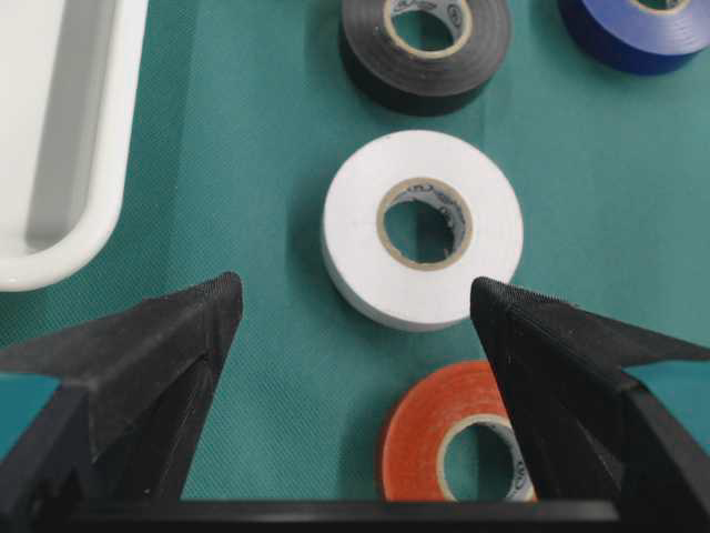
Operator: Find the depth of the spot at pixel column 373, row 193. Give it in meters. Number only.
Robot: 0.266
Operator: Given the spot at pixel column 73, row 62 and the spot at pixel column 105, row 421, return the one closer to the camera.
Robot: spot at pixel column 105, row 421
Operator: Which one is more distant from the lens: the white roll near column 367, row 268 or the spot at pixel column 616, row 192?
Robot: spot at pixel column 616, row 192
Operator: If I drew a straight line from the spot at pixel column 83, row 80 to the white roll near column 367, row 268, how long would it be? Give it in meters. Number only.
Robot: 0.135
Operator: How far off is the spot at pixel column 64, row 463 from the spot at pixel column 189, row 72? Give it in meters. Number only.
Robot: 0.223
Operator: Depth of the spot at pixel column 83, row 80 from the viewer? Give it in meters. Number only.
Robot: 0.278
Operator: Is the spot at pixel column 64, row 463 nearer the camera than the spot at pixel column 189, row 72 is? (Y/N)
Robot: Y.
